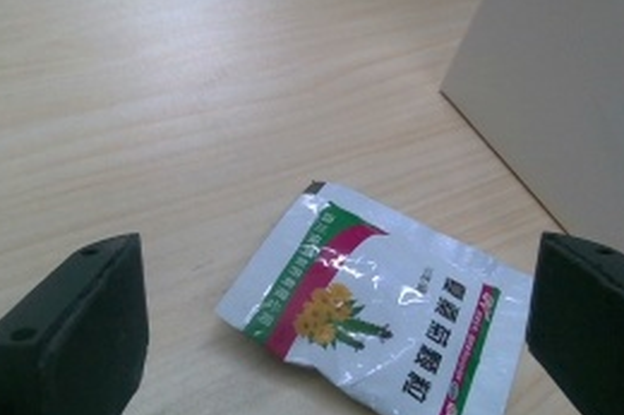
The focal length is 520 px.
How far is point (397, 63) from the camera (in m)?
0.242
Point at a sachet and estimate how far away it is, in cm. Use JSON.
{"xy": [382, 325], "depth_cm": 15.4}
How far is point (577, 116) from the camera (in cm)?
17.6
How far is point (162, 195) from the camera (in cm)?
17.9
